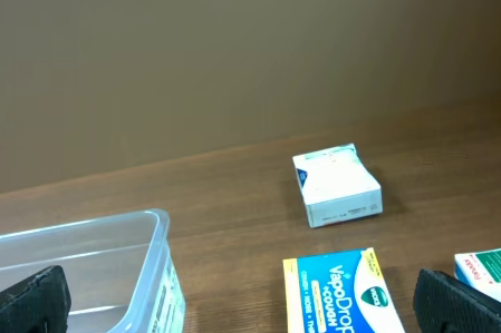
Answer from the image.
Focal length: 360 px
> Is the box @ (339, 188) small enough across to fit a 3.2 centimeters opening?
No
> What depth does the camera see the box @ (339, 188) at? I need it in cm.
39 centimeters
